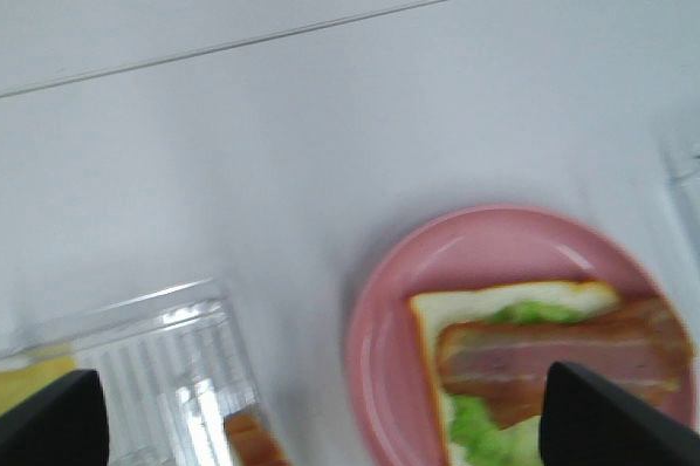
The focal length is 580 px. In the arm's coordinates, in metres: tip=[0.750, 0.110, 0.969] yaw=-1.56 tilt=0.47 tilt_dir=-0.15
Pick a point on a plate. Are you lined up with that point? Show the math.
Plate: at (384, 353)
Where the gripper would land: (282, 343)
Offset right in the picture ≈ 0.063 m
Offset up in the picture ≈ -0.005 m
Picture right, in the arm's axes = (cos(yaw), sin(yaw)) = (cos(-1.56), sin(-1.56)) = (0.011, -1.000)
Picture up, in the arm's axes = (-sin(yaw), cos(yaw)) = (1.000, 0.011)
Move = offset right * picture right + offset up * picture up = 0.063 * (0.011, -1.000) + (-0.005) * (1.000, 0.011) = (-0.004, -0.063) m
New position = tip + move = (0.750, 0.110) + (-0.004, -0.063) = (0.746, 0.047) m
Length of the move = sqrt((-0.004)^2 + (-0.063)^2) = 0.063 m
Lined up (within 0.02 m)? 0.063 >= 0.02, so no
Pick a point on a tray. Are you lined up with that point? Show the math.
Tray: at (163, 375)
Where the gripper would land: (282, 343)
Offset right in the picture ≈ -0.071 m
Offset up in the picture ≈ -0.020 m
Picture right, in the arm's axes = (cos(yaw), sin(yaw)) = (cos(-1.56), sin(-1.56)) = (0.011, -1.000)
Picture up, in the arm's axes = (-sin(yaw), cos(yaw)) = (1.000, 0.011)
Move = offset right * picture right + offset up * picture up = -0.071 * (0.011, -1.000) + (-0.020) * (1.000, 0.011) = (-0.021, 0.071) m
New position = tip + move = (0.750, 0.110) + (-0.021, 0.071) = (0.729, 0.181) m
Length of the move = sqrt((-0.021)^2 + 0.071^2) = 0.074 m
Lined up (within 0.02 m)? 0.074 >= 0.02, so no
